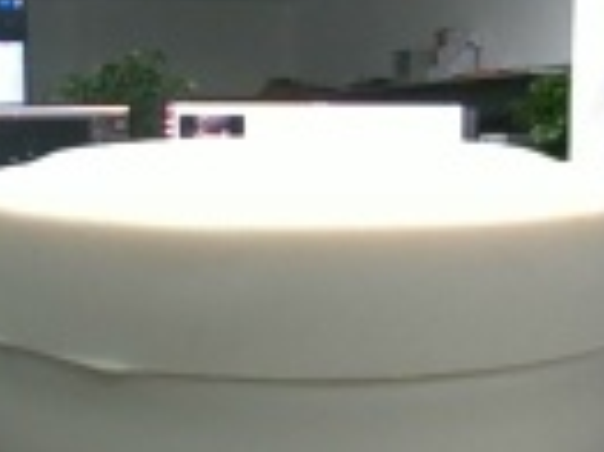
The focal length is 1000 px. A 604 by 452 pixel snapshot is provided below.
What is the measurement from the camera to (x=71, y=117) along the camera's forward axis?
1.62 m

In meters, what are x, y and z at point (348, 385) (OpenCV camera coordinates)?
(0.003, 0.009, 0.060)

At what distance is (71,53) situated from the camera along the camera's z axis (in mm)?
5436

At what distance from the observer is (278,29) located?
228.14 inches

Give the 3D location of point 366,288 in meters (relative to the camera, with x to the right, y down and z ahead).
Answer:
(0.004, 0.004, 0.060)

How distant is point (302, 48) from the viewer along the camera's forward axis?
588.3 cm

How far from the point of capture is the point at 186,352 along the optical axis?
59mm

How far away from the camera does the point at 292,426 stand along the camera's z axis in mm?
60

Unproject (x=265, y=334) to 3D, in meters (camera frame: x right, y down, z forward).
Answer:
(-0.002, 0.006, 0.059)

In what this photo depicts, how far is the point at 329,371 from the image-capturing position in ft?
0.20

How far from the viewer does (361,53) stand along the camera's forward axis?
5.52 meters

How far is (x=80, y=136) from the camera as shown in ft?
5.35
